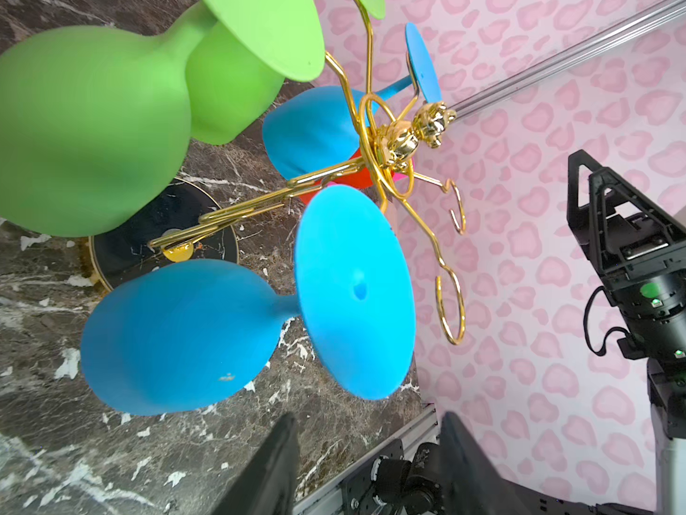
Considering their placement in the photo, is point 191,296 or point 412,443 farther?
point 412,443

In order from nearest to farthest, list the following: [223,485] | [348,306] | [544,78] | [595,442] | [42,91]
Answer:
[348,306], [42,91], [223,485], [595,442], [544,78]

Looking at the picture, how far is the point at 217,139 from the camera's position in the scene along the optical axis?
0.28 metres

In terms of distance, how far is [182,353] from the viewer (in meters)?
0.15

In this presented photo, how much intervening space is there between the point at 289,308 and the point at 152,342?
65 millimetres

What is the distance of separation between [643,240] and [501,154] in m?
0.65

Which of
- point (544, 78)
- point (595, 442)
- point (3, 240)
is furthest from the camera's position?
point (544, 78)

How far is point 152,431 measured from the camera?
0.33 meters

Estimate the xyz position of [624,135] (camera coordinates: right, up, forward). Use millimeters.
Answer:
(633, 256, 656)

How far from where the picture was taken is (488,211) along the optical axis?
821mm

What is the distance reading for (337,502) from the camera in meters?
0.50

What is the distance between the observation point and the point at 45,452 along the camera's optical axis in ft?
0.89

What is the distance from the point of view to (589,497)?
642 millimetres

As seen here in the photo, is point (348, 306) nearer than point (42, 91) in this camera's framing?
Yes

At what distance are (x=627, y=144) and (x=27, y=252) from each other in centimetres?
99.8

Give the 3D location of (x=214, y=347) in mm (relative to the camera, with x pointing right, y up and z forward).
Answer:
(-59, -39, 152)

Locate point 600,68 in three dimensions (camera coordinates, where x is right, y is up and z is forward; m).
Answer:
(0.607, 0.417, 0.688)

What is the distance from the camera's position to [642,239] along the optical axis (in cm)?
24.1

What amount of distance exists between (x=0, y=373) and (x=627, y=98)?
3.503 feet

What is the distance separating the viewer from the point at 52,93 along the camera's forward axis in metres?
0.14

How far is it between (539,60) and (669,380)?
739 millimetres

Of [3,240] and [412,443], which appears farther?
[412,443]

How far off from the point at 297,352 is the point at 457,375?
52.3 centimetres
